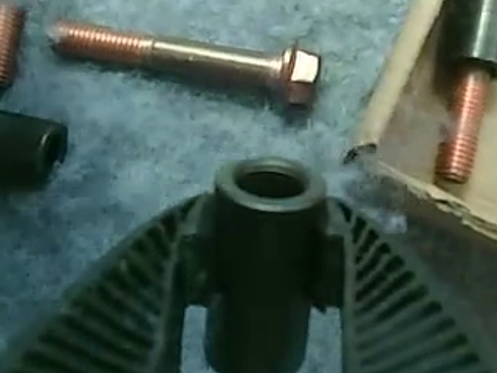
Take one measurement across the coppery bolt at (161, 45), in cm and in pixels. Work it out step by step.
Physical size ≈ 7.4 cm
Edge pixels: (56, 23), (318, 80)
Apparent size = sqrt((318 - 56)^2 + (80 - 23)^2) = 268 px
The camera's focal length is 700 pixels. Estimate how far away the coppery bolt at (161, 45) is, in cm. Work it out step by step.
Depth = focal length * physical size / apparent size = 700 * 7.4 / 268 = 19.3 cm
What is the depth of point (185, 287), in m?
0.107
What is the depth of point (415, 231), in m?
0.184
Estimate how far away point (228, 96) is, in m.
0.194
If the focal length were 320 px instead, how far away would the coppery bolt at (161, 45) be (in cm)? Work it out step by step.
Depth = focal length * physical size / apparent size = 320 * 7.4 / 268 = 8.8 cm
